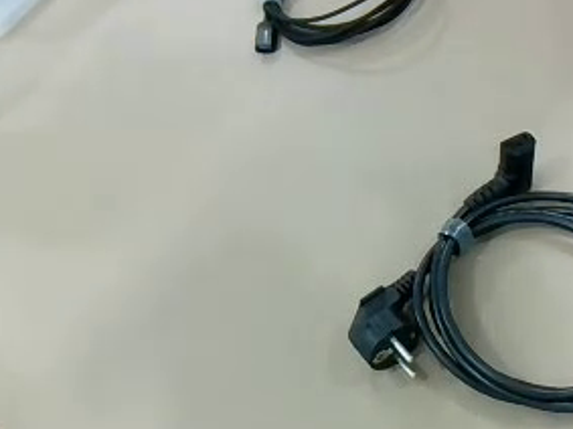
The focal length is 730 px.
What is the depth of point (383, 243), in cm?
48.6
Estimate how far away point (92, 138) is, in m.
0.630
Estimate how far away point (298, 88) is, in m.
0.578
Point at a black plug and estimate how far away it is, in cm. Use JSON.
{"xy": [383, 330], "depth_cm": 41.9}
